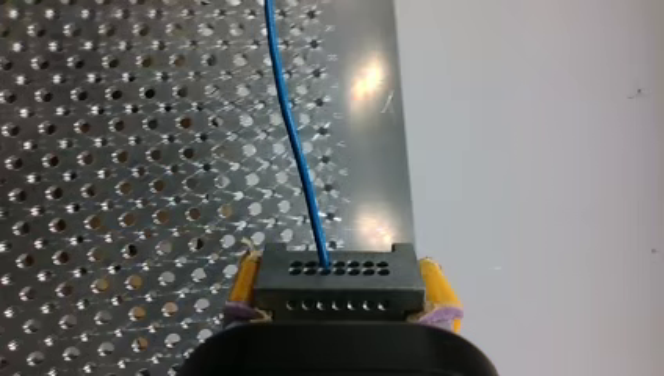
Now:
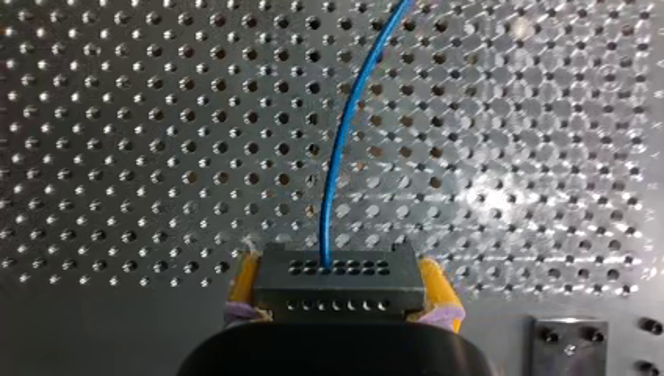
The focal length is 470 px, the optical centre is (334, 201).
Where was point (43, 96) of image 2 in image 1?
out of view
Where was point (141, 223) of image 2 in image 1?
out of view
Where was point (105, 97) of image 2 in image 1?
out of view
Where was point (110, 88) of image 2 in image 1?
out of view
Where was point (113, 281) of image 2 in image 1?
out of view
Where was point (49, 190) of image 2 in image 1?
out of view
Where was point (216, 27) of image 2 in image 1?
out of view
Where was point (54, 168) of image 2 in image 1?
out of view
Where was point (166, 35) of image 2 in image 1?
out of view
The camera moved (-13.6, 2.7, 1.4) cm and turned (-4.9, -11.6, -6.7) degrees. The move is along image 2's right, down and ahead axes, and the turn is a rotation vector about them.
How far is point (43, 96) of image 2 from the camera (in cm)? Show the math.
Match in image 1: out of view, so can't triangulate
Estimated depth ≈ 30.4 cm
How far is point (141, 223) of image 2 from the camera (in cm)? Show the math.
Match in image 1: out of view, so can't triangulate
Estimated depth ≈ 31.1 cm
